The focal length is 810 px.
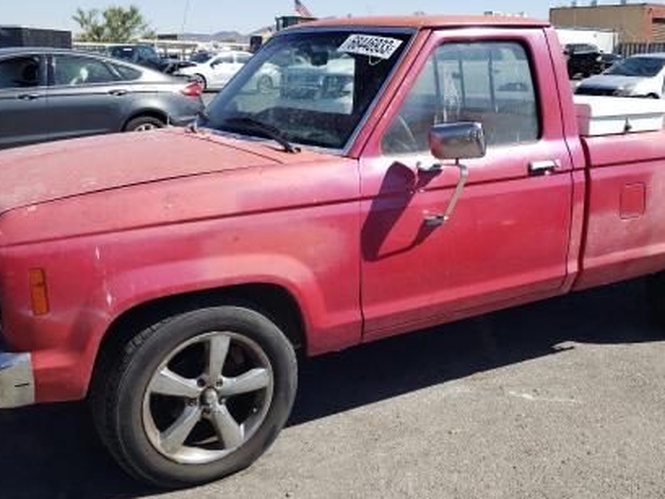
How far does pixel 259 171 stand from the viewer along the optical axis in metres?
3.32

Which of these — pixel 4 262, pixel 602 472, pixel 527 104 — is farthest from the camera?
pixel 527 104

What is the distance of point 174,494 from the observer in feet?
11.0

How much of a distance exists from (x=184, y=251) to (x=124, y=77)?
863cm

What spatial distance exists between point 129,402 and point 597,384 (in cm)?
256

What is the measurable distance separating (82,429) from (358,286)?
1.55 metres

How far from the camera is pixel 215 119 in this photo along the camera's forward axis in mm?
4343

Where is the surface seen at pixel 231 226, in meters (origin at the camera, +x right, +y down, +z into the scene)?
(-0.39, -0.09, 3.18)

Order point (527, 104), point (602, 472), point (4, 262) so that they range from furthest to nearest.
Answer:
1. point (527, 104)
2. point (602, 472)
3. point (4, 262)

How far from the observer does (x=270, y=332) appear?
132 inches

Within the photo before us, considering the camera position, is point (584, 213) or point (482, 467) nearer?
point (482, 467)

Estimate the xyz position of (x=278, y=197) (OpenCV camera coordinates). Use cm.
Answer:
(-22, -21, 329)

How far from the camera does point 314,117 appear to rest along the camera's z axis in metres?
3.86

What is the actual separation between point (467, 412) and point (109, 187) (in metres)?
2.07

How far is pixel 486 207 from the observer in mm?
3823

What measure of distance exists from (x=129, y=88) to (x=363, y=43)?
7.75 m

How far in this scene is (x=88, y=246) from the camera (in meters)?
2.94

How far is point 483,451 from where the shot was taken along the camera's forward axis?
12.0 feet

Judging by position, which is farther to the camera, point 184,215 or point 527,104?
point 527,104

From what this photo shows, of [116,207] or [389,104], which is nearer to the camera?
[116,207]

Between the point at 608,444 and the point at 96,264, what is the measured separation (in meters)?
2.42

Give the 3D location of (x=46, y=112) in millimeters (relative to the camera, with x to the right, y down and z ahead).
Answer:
(-3572, -1704, 10294)

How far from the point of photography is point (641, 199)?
4388 millimetres
